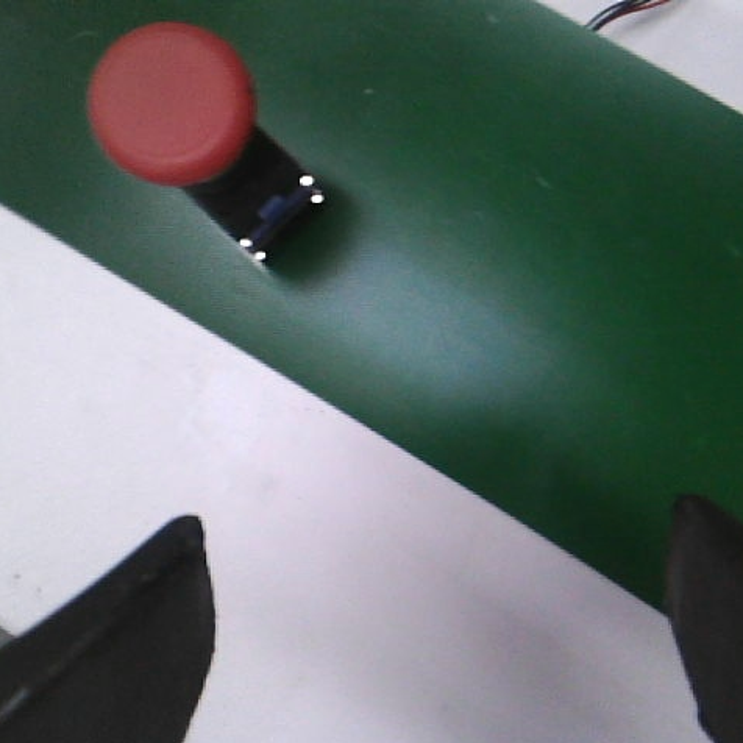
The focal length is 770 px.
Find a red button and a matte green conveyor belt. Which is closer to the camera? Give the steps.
Red button: at (170, 89), depth ≈ 15.1 cm
Matte green conveyor belt: at (593, 292), depth ≈ 24.5 cm
Depths: 15.1 < 24.5
Closer: red button
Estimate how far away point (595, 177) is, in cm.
24.8
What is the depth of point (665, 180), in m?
0.247
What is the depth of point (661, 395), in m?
0.241
